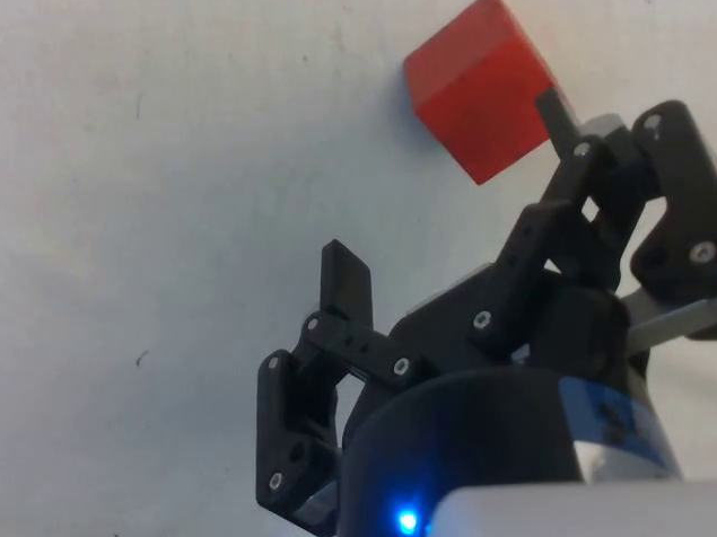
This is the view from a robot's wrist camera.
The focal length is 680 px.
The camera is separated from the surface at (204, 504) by 0.537 meters.
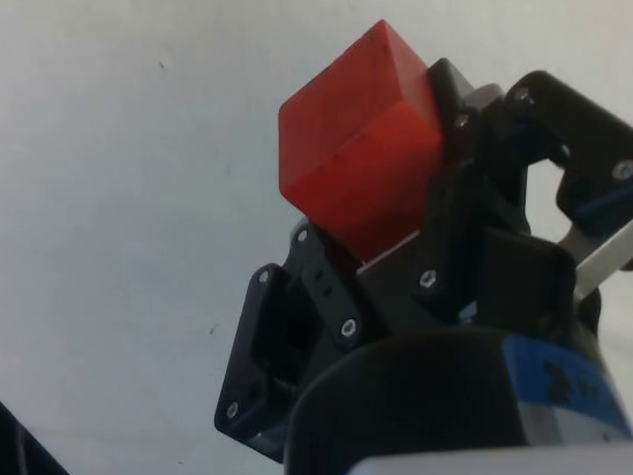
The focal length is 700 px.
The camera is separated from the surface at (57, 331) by 0.610 meters.
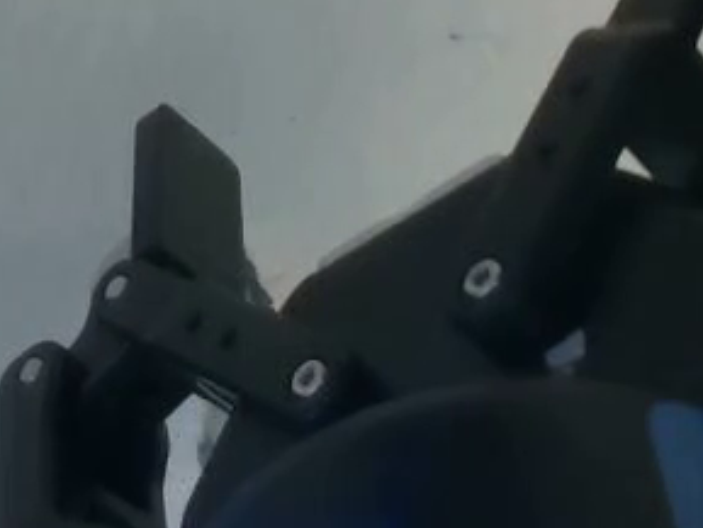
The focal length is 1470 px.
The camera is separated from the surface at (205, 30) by 0.419 meters.
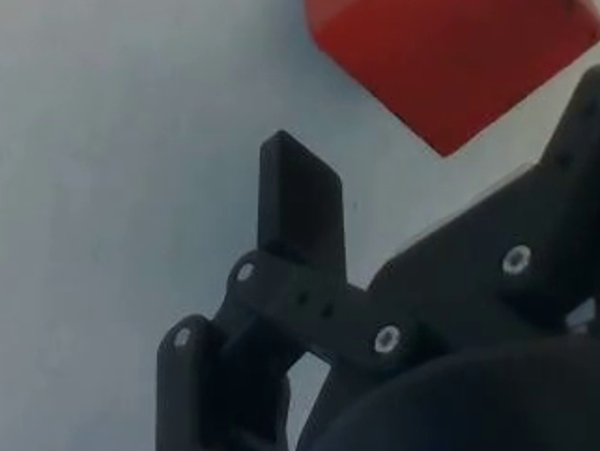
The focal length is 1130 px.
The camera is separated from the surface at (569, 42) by 0.250 meters.
